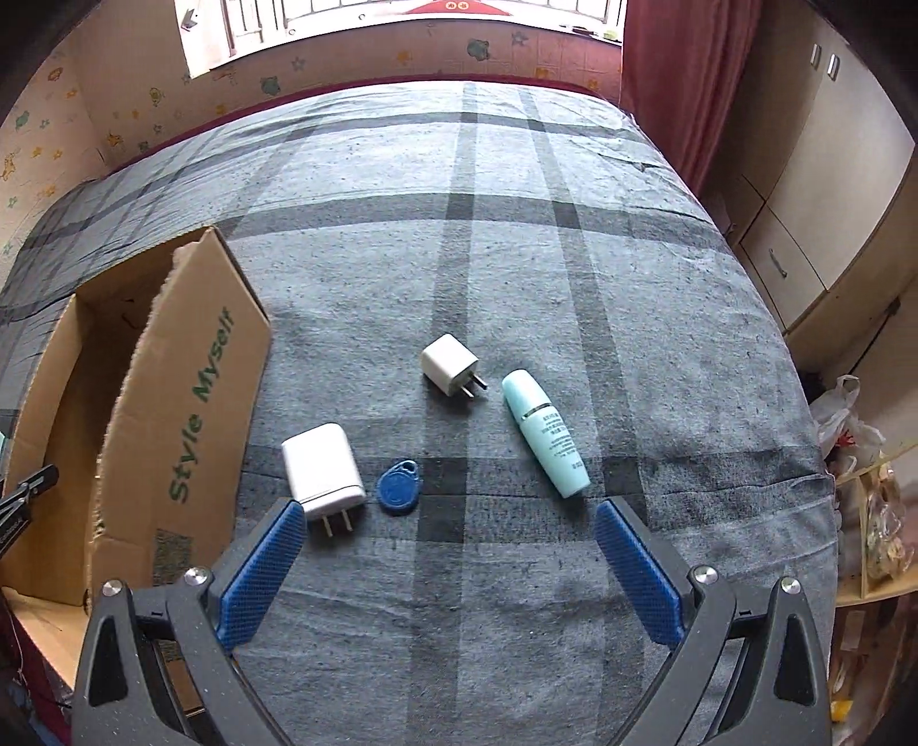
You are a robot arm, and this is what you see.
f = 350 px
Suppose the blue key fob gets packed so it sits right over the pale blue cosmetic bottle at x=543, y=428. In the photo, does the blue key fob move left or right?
right
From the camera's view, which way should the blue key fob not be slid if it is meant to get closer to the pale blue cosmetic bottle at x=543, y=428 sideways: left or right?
left
